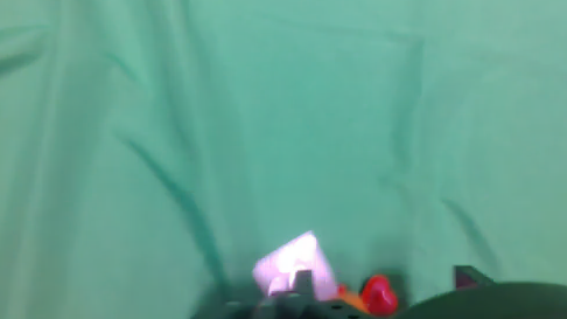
pixel [103, 22] distance to camera ... 355 millimeters
est. distance pixel [498, 177] to pixel [169, 292] ... 246 millimeters
estimated depth of pixel [376, 234] ... 370 millimeters
distance camera to pixel [21, 252] ... 344 millimeters
est. distance pixel [21, 252] to pixel [137, 316] ... 84 millimeters
measured depth of pixel [328, 89] ... 372 millimeters
